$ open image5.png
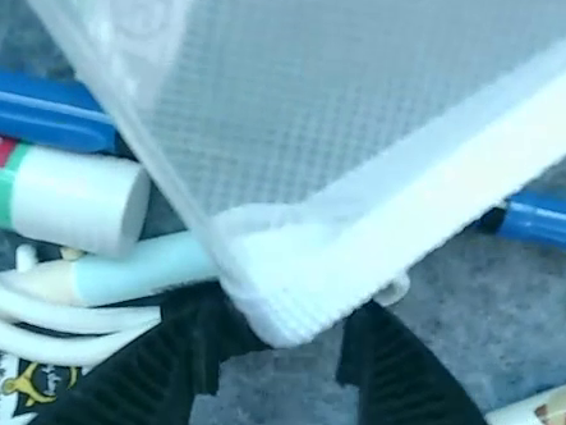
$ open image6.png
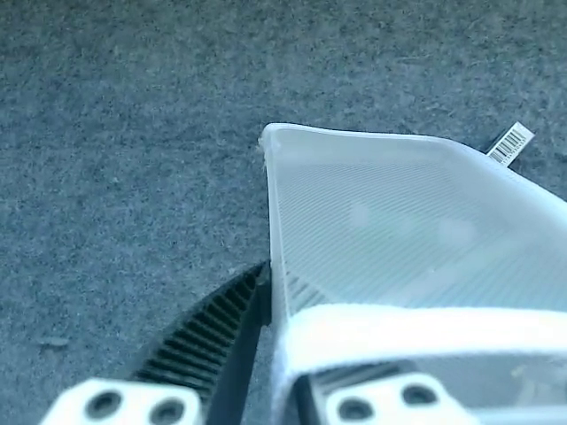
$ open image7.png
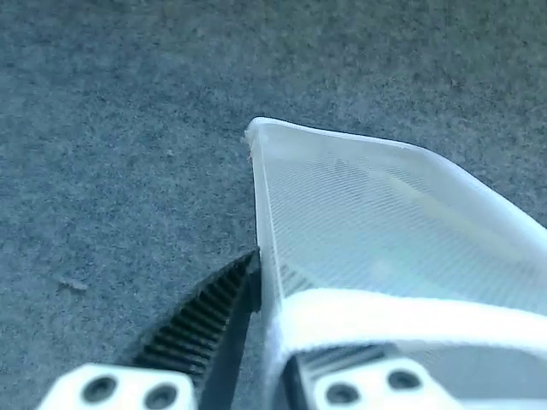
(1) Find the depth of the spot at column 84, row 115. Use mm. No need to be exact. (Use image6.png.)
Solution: 315 mm
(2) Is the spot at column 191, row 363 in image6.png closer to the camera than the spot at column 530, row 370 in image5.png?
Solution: yes
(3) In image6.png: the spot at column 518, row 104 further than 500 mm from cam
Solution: no
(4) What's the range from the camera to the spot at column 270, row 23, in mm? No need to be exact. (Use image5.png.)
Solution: 100 mm
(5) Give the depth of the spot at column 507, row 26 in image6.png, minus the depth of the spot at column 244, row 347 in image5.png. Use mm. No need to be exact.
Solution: 191 mm
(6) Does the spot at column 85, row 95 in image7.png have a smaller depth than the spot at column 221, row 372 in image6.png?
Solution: no
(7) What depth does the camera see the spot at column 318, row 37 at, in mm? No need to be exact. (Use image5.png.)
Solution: 101 mm
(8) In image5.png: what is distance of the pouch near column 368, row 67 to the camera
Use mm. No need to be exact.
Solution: 102 mm
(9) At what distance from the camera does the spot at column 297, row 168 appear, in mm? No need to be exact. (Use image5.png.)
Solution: 108 mm
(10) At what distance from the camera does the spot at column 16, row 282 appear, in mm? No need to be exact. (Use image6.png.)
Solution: 298 mm
